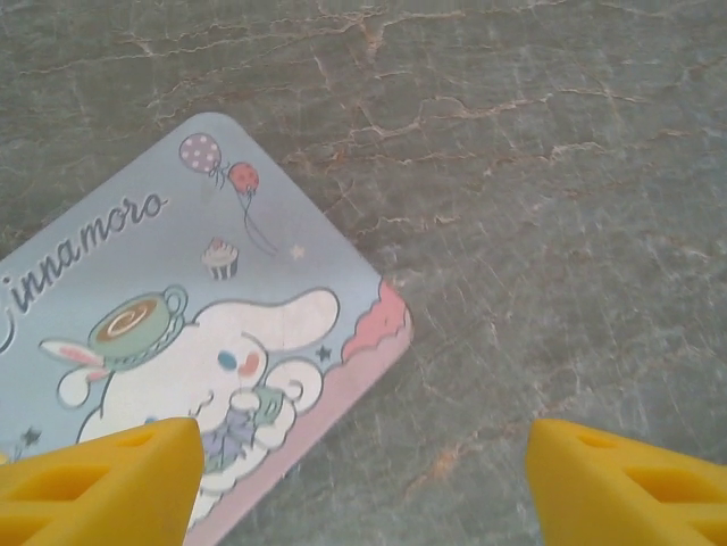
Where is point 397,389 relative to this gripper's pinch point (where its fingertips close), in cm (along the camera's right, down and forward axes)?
(2.1, 3.1, 15.9)

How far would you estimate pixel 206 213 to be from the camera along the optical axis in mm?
175

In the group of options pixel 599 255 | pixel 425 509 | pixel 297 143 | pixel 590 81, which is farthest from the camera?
pixel 590 81

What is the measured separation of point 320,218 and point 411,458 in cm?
14.8

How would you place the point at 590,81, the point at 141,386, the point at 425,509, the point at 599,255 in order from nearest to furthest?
the point at 141,386 → the point at 425,509 → the point at 599,255 → the point at 590,81

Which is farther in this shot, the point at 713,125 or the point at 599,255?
the point at 713,125

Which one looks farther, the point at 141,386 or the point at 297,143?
the point at 297,143

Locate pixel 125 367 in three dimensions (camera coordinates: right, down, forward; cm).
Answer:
(-8.5, 3.4, 16.3)

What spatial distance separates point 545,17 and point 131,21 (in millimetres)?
272

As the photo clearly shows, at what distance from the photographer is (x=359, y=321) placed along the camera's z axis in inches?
7.08

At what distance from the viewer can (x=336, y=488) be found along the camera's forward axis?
0.239m

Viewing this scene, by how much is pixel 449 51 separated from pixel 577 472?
0.284 metres

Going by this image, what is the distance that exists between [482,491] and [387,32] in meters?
0.287

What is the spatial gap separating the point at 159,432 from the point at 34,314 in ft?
0.370

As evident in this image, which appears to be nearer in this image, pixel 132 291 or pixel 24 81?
pixel 132 291

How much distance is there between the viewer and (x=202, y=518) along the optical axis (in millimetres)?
159

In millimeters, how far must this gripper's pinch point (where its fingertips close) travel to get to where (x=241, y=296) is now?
96

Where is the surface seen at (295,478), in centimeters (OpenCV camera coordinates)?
(-3.3, 10.9, 23.7)

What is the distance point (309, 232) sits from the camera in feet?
0.595

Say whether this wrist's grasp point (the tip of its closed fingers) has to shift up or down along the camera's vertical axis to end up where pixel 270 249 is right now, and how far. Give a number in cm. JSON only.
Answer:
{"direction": "up", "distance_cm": 4.4}

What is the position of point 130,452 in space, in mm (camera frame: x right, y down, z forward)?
(-39, 30, 75)

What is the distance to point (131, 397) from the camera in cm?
16.2

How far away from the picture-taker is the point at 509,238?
0.278 m

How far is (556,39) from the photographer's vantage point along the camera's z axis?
308 millimetres

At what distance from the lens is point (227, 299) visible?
0.565ft

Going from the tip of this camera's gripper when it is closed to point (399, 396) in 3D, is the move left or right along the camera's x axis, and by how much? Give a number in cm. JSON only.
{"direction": "right", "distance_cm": 2.2}

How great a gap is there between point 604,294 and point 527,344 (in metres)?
0.064
